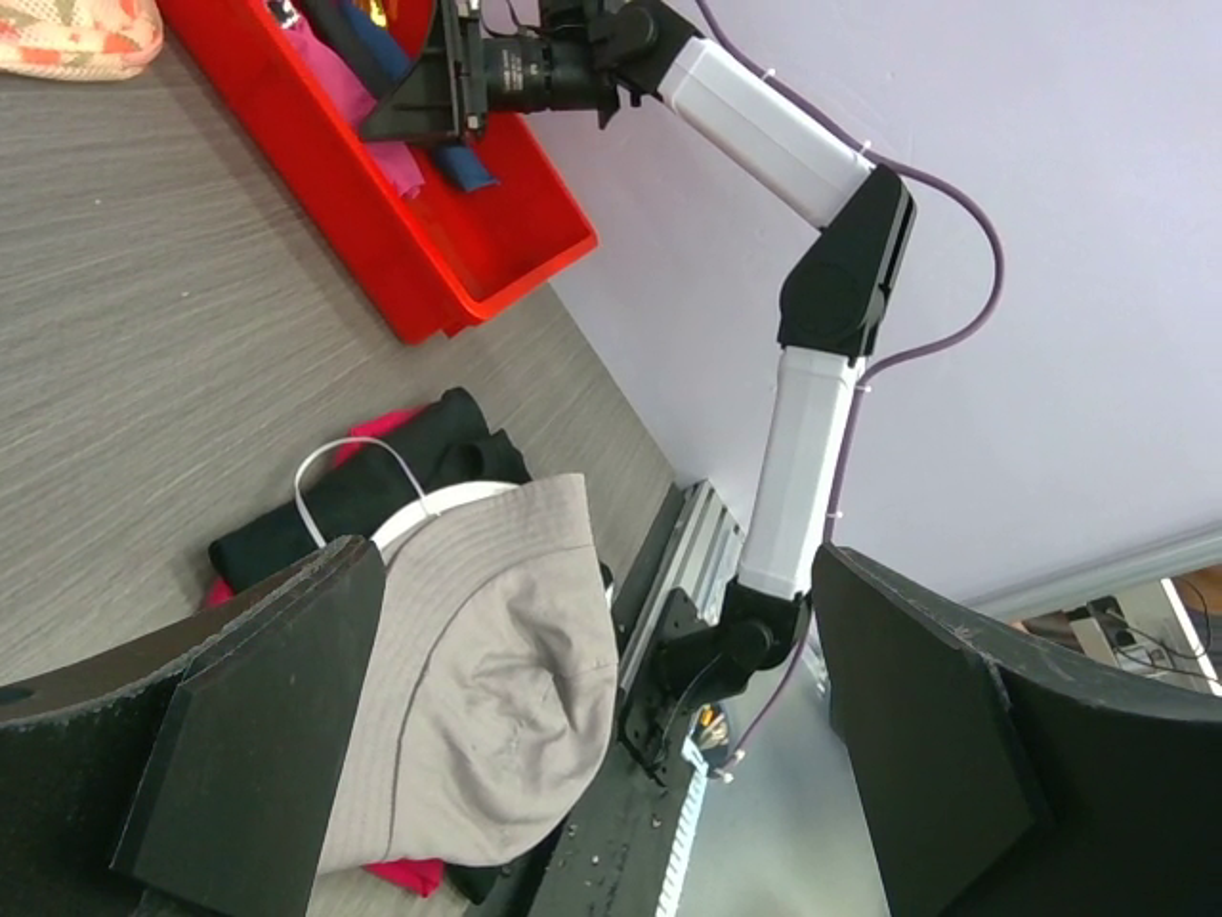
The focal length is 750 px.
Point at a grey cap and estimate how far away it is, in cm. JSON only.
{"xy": [482, 730], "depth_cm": 42.1}
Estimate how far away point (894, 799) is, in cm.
10.8
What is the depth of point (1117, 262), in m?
0.700
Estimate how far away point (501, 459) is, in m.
0.540
